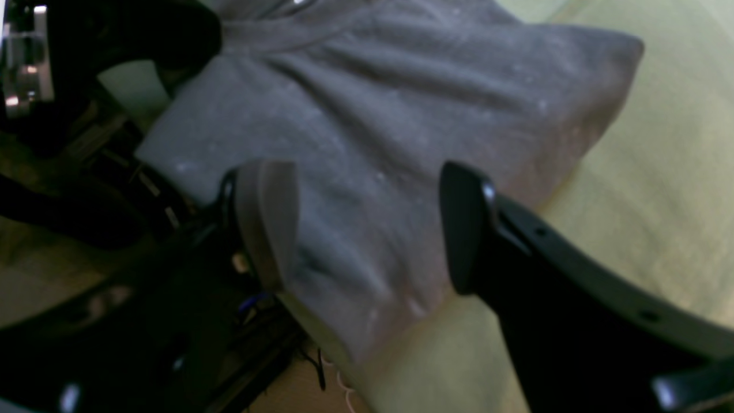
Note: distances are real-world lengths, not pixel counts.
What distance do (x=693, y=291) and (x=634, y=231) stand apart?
0.168ft

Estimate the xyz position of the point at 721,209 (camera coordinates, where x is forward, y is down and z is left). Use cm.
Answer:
(21.0, 0.2, -24.2)

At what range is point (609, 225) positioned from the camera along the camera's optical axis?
8.18 inches

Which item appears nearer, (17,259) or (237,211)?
(237,211)

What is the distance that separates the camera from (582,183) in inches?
8.38

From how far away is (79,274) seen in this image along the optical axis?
0.91m

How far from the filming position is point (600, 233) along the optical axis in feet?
0.68

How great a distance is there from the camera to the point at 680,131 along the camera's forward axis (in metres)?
0.22

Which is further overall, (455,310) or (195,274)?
(455,310)

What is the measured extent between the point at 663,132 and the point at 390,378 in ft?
0.82

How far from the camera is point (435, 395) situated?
0.595 ft

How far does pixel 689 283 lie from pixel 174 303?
0.28 m

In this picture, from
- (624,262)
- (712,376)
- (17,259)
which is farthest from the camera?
(17,259)

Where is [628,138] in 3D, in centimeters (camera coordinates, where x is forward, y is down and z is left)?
(21.9, -4.8, -18.3)

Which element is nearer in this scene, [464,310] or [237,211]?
[237,211]

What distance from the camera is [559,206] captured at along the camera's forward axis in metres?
0.21

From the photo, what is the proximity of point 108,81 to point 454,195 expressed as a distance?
24.3cm

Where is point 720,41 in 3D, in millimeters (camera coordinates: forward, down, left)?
(232, -125, -267)

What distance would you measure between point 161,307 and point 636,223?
264mm

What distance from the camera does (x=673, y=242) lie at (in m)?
0.21

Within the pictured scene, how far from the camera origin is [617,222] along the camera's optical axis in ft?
0.68

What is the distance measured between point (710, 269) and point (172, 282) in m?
0.30

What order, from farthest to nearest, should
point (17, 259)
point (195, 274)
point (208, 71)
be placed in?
point (17, 259)
point (208, 71)
point (195, 274)
